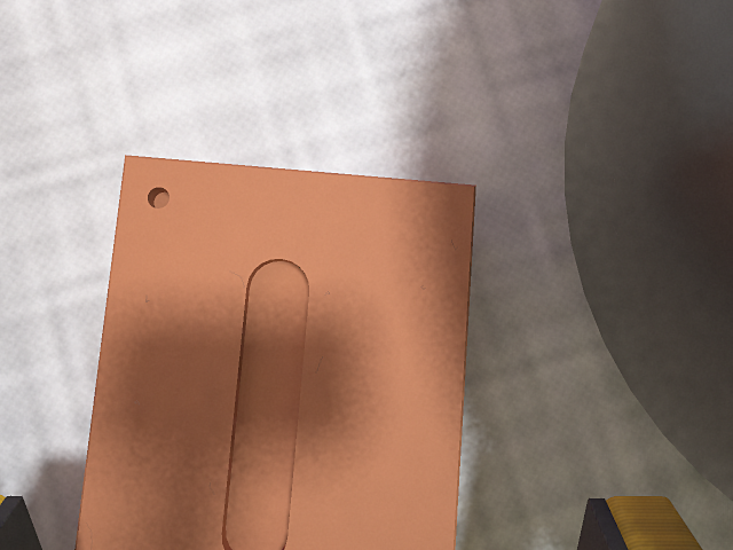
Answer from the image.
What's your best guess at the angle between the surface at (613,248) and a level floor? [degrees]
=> 79
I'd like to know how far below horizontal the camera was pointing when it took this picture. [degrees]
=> 83
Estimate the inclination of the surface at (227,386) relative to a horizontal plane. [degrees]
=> 0
